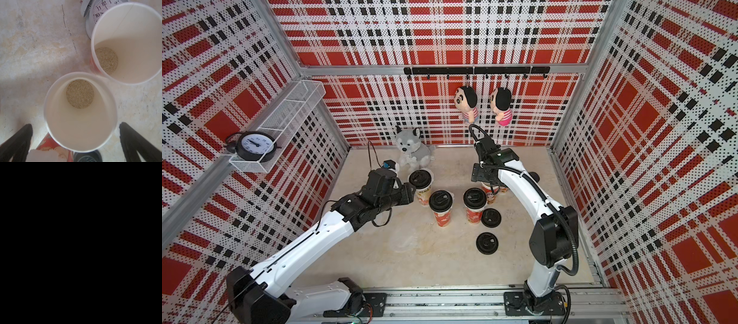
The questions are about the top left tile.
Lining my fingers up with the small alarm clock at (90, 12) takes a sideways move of 1.4 inches to the right.
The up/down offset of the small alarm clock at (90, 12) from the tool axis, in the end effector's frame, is 5.0 inches up.
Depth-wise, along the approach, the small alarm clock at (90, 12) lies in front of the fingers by 8.2 inches.
